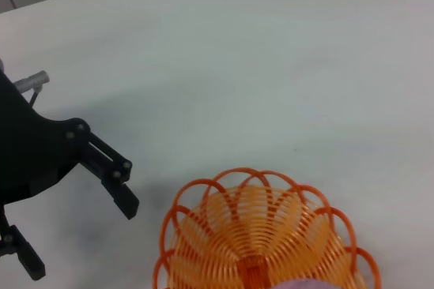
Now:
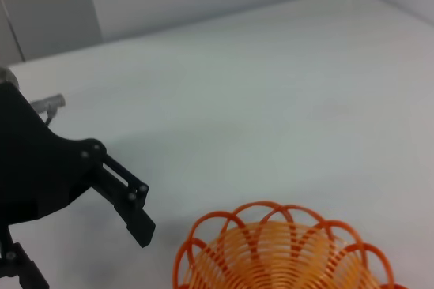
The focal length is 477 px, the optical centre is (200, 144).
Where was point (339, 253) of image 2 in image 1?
[310, 215]
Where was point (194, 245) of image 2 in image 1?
[178, 212]
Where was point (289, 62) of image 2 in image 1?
[276, 6]
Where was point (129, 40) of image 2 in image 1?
out of view
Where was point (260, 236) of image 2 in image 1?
[239, 199]
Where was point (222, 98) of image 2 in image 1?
[208, 49]
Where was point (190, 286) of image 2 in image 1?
[175, 250]
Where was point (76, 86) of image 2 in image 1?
[63, 37]
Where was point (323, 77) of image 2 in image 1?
[308, 23]
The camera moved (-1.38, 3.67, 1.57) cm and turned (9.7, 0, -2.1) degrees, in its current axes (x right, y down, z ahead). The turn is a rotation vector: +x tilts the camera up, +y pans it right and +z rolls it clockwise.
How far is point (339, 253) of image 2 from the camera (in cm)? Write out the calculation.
Same point in image 1: (310, 215)
Lens distortion: small
Corrected for the turn = (310, 215) rotated by (-9.7, 0, 2.1) degrees = (310, 305)
Shift in y = 305 − 253 = 52 px
Pixels from centre = 305 − 144 = 161 px
Depth = (focal length × move down − pixels from centre × move ahead) / shift = (477 × 3.67 − 161 × 1.57) / 52 = (1750.59 − 252.77) / 52 = 1497.82 / 52 = 28.8 cm
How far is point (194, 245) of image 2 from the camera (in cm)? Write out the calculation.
Same point in image 1: (178, 212)
Lens distortion: small
Corrected for the turn = (178, 212) rotated by (-9.7, 0, 2.1) degrees = (173, 296)
Shift in y = 296 − 245 = 51 px
Pixels from centre = 296 − 144 = 152 px
Depth = (focal length × move down − pixels from centre × move ahead) / shift = (477 × 3.67 − 152 × 1.57) / 51 = (1750.59 − 238.64) / 51 = 1511.95 / 51 = 29.6 cm
